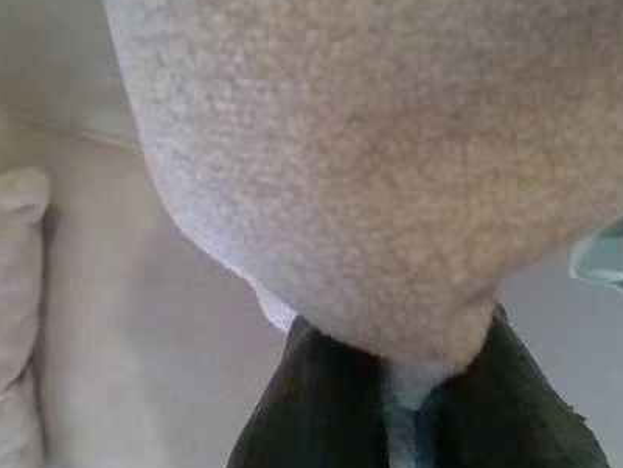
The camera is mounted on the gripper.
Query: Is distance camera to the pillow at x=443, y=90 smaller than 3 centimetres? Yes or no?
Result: no
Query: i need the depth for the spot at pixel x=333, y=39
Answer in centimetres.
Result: The camera is 5.4 centimetres from the spot at pixel x=333, y=39.
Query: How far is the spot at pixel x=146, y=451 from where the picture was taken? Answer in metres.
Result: It's 0.438 metres away.
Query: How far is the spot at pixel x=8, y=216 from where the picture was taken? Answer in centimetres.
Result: Maybe 36.6 centimetres.
